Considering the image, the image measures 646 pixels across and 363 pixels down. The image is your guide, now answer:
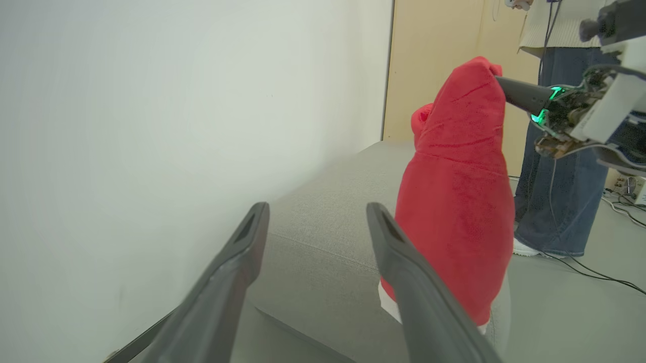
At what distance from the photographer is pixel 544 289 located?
717 millimetres

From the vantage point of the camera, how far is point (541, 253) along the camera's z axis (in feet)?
2.814

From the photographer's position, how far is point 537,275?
0.777 metres

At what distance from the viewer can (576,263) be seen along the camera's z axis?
813 mm

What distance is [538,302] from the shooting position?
672 mm

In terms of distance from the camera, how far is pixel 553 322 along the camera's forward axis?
60.5cm

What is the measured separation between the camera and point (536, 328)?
1.955ft

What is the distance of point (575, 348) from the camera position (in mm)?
537

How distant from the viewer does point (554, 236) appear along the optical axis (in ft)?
2.662
